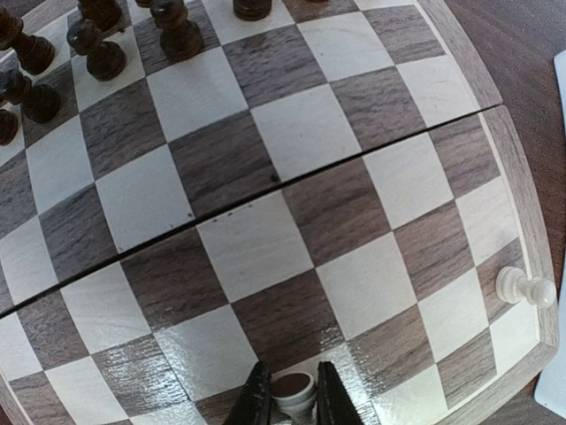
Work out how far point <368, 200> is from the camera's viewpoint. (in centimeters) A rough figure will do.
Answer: Roughly 10 cm from the viewpoint.
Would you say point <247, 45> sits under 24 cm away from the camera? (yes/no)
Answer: Yes.
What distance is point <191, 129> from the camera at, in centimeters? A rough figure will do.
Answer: About 9 cm from the camera.
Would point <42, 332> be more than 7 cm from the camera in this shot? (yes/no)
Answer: Yes.
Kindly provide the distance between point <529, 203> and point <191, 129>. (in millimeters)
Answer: Around 149 mm.
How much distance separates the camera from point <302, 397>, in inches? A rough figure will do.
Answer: Around 3 in.
